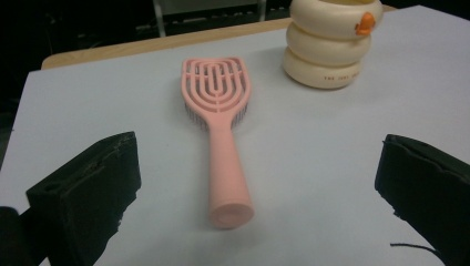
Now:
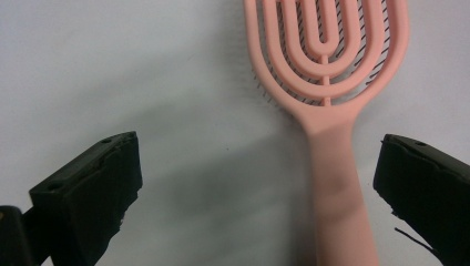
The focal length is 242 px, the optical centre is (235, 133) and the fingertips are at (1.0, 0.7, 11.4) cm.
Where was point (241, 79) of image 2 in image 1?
[181, 118]
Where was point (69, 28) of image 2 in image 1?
[90, 96]
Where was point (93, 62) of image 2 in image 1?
[99, 110]
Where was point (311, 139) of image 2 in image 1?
[210, 126]
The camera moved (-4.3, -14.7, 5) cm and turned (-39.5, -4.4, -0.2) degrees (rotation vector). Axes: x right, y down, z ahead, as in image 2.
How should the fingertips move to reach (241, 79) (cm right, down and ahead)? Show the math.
Same point in image 1: (181, 118)
Lens distortion: small
With the camera's turn undone = (181, 118) rotated by (39.5, 4.4, 0.2) degrees = (186, -91)
Disparity in y = -91 - 79 = -170 px
Pixels from centre = -91 - 133 = -224 px
Depth = (focal length * move down - pixels from centre * move ahead) / disparity = (242 * (-14.7) - (-224) * 5) / (-170) = (-3557.4 - (-1120)) / (-170) = -2437.4 / (-170) = 14.3 cm
Right of the camera = (x - centre x) * depth / focal length = (241 - 235) * 14.3 / 242 = 0.4 cm
Down from the camera = (y - centre y) * depth / focal length = (79 - 133) * 14.3 / 242 = -3.2 cm
From the fingertips = (right, down, depth) - fingertips = (0.4, -3.2, 14.3) - (1.0, 0.7, 11.4) = (-0.6, -3.9, 2.9) cm
Between the fingers? no
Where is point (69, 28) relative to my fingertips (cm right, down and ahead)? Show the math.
Same point in image 1: (90, 96)
Lens distortion: small
With the camera's turn undone = (90, 96) rotated by (39.5, 4.4, 0.2) degrees = (56, -128)
Disparity in y = -128 - 28 = -156 px
Pixels from centre = -128 - 133 = -261 px
Depth = (focal length * move down - pixels from centre * move ahead) / disparity = (242 * (-14.7) - (-261) * 5) / (-156) = (-3557.4 - (-1305)) / (-156) = -2252.4 / (-156) = 14.4 cm
Right of the camera ≈ -10.0 cm
Down from the camera ≈ -6.4 cm
From the fingertips = (right, down, depth) - fingertips = (-10.0, -6.4, 14.4) - (1.0, 0.7, 11.4) = (-11.0, -7.1, 3.0) cm
Between the fingers? no
